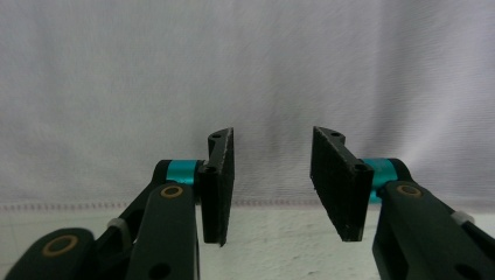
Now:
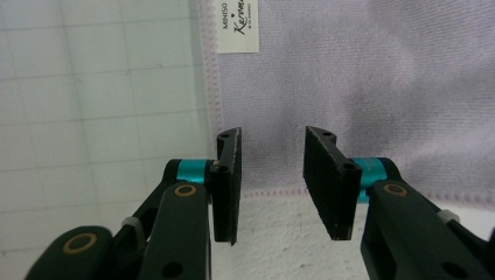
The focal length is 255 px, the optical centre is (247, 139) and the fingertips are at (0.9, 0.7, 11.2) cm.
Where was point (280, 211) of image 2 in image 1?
[292, 222]
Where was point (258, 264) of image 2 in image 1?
[269, 272]
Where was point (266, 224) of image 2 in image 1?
[278, 234]
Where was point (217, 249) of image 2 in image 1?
[231, 258]
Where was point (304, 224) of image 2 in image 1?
[313, 234]
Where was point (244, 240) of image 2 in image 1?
[258, 250]
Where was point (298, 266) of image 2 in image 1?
[306, 273]
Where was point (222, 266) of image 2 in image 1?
[235, 274]
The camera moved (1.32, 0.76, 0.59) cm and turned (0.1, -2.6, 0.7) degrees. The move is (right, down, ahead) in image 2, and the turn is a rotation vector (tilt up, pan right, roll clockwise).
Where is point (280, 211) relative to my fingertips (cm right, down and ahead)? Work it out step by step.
In image 1: (292, 222)
Lens distortion: small
Without the rotation = (292, 222) rotated by (-0.1, 2.6, -0.7) degrees = (305, 223)
Parallax in x = 305 - 280 = 25 px
Pixels from centre = 305 - 247 = 58 px
Depth = (focal length · move right - pixels from centre · move ahead) / parallax = (255 · 1.32 - 58 · 0.59) / 25 = (336.6 - 34.22) / 25 = 302.38 / 25 = 12.1 cm
Right of the camera = (x - centre x) · depth / focal length = (280 - 247) · 12.1 / 255 = 1.6 cm
Down from the camera = (y - centre y) · depth / focal length = (211 - 139) · 12.1 / 255 = 3.4 cm
Offset = (right, down, depth) - fingertips = (1.6, 3.4, 12.1) - (0.9, 0.7, 11.2) = (0.7, 2.7, 0.9) cm
Would the fingertips close on that exact spot? no
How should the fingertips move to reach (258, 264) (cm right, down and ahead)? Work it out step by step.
In image 1: (269, 272)
Lens distortion: small
Without the rotation = (269, 272) rotated by (-0.1, 2.6, -0.7) degrees = (282, 273)
Parallax in x = 282 - 258 = 24 px
Pixels from centre = 282 - 247 = 35 px
Depth = (focal length · move right - pixels from centre · move ahead) / parallax = (255 · 1.32 - 35 · 0.59) / 24 = (336.6 - 20.65) / 24 = 315.95 / 24 = 13.2 cm
Right of the camera = (x - centre x) · depth / focal length = (258 - 247) · 13.2 / 255 = 0.6 cm
Down from the camera = (y - centre y) · depth / focal length = (264 - 139) · 13.2 / 255 = 6.5 cm
Offset = (right, down, depth) - fingertips = (0.6, 6.5, 13.2) - (0.9, 0.7, 11.2) = (-0.3, 5.8, 2.0) cm
Would the fingertips close on that exact spot? no
